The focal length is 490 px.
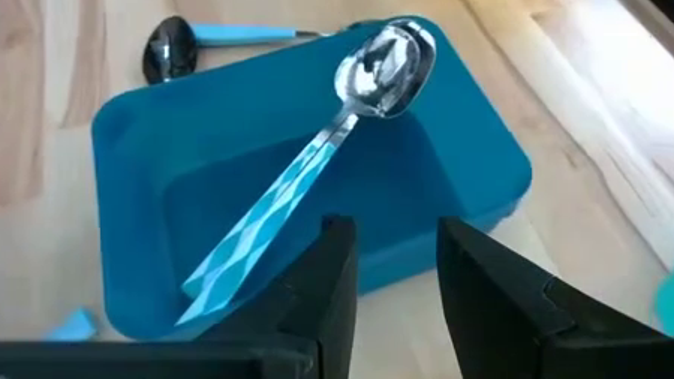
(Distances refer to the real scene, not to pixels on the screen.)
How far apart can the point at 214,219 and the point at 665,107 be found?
0.966 ft

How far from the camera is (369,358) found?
0.240 meters

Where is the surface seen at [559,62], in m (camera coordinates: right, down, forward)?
(0.157, -0.089, 0.330)

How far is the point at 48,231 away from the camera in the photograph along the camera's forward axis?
0.284m

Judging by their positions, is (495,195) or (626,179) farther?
(626,179)

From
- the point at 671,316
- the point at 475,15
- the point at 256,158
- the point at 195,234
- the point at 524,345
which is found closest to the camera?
the point at 524,345

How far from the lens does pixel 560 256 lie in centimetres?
26.0

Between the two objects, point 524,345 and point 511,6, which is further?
point 511,6

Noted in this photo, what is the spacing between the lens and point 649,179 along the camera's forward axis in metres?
0.280

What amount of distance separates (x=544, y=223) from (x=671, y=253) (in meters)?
0.068

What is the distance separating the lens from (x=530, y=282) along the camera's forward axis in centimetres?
7.3

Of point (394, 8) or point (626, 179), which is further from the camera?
point (394, 8)

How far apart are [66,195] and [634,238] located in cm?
32.6

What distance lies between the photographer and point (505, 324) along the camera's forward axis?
7.1 cm

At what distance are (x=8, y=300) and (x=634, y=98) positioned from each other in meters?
0.390

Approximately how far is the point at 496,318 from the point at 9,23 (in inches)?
17.07

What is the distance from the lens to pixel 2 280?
271 millimetres

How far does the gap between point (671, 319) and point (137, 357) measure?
26.5cm

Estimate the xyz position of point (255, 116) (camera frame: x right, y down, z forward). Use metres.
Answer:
(-0.046, -0.042, 0.280)

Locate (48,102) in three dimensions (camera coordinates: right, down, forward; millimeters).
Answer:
(-193, -59, 333)

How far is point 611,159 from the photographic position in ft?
0.944

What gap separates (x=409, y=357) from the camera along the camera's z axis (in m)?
0.239

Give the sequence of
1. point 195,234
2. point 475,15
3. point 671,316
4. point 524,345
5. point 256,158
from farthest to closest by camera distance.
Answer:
1. point 475,15
2. point 256,158
3. point 195,234
4. point 671,316
5. point 524,345
